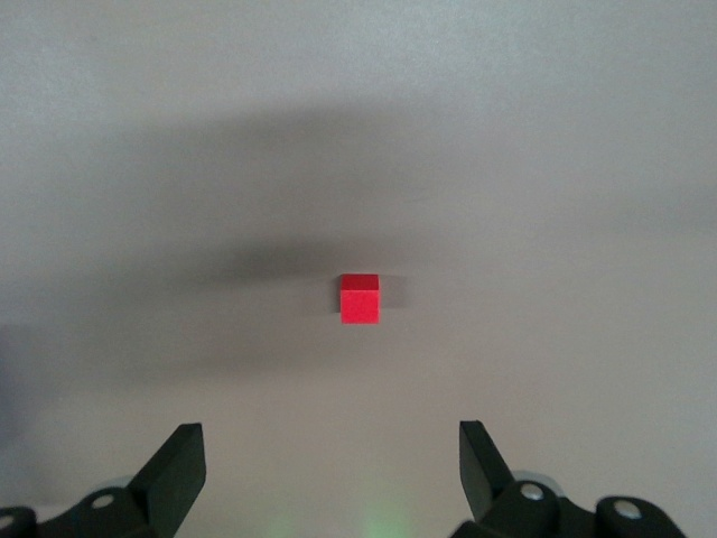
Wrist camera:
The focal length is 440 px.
(1) the red cube, width
[millimetres] A rough figure will do.
Solution: A gripper closing on the red cube needs an opening of about 34 millimetres.
